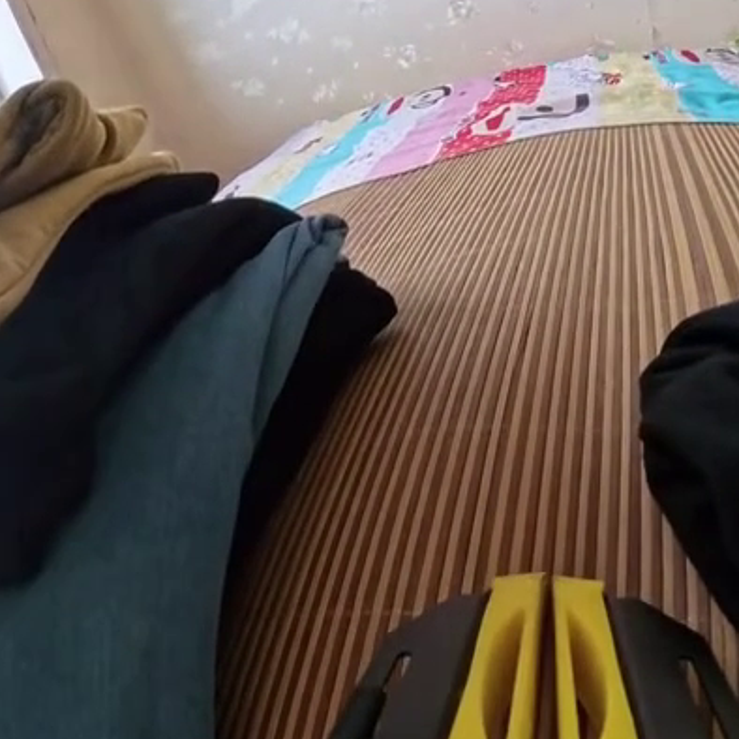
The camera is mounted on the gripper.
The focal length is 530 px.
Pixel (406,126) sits 115.2 centimetres from the camera.
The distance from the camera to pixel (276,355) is 29.2 centimetres.
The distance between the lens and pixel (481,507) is 22.7 centimetres.
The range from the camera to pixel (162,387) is 24.6 centimetres.
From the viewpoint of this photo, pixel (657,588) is 15.5 centimetres away.
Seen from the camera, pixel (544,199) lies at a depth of 50.6 centimetres.
